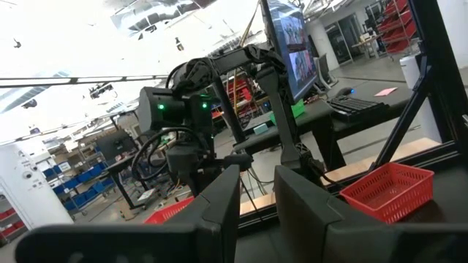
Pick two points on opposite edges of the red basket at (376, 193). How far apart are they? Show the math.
Real size ≈ 12.1 cm
Edge pixels: (378, 168), (406, 214)
Apparent size = √((406 − 378)² + (214 − 168)²) = 54 px
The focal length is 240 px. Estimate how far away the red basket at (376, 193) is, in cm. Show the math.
Distance from the camera = focal length × real size / apparent size = 240 × 12.1 / 54 = 53.8 cm
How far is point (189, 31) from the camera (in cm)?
453.4
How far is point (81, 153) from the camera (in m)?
4.833
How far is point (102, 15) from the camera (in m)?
3.623
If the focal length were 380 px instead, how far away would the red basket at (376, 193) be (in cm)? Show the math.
Distance from the camera = focal length × real size / apparent size = 380 × 12.1 / 54 = 85.1 cm
